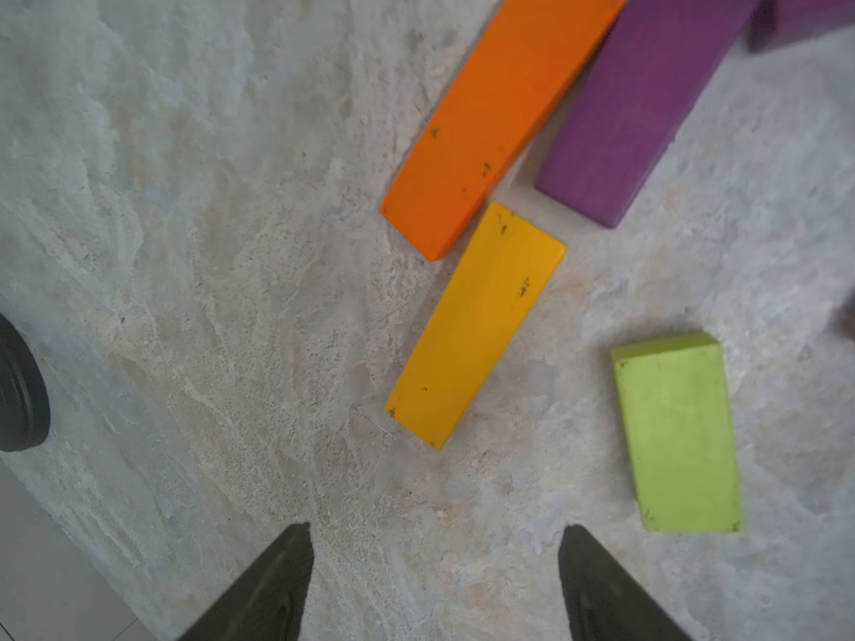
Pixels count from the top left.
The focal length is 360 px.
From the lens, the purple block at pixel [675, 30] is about 9.5cm away.
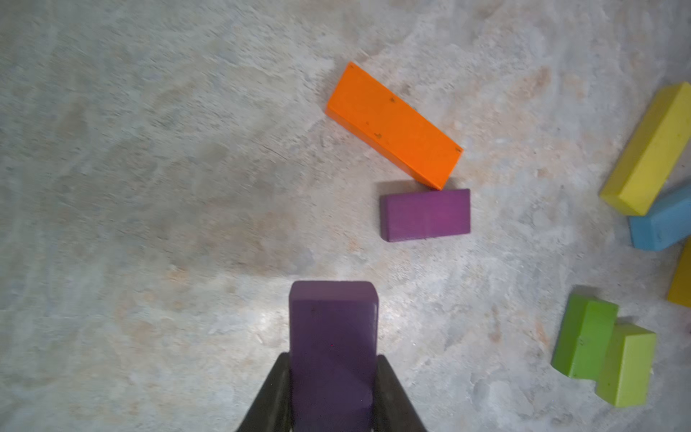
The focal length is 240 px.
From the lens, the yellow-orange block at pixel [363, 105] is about 14.2cm away.
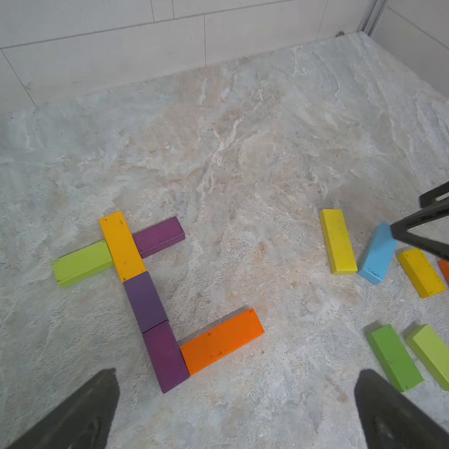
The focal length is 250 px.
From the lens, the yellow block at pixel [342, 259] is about 31.7cm away.
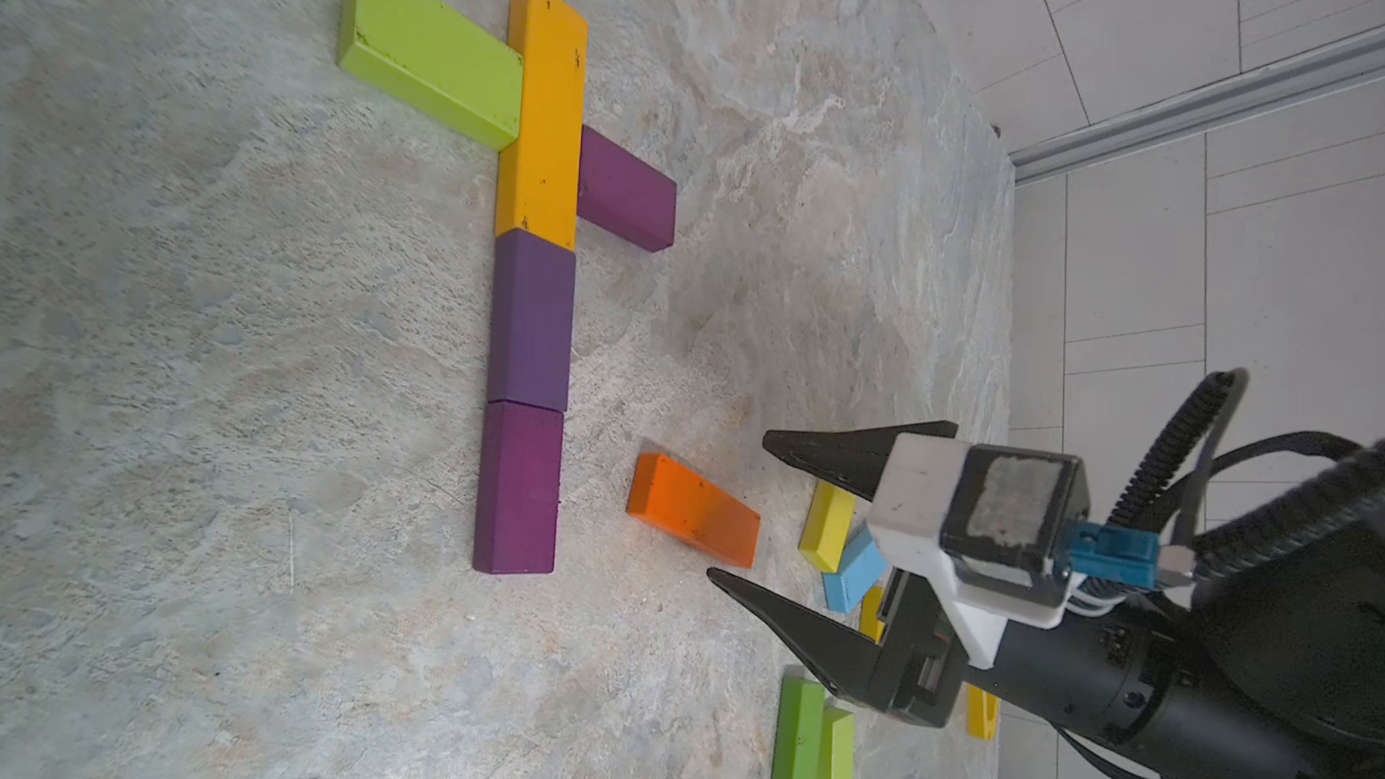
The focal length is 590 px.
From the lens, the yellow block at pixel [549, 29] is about 22.7cm away.
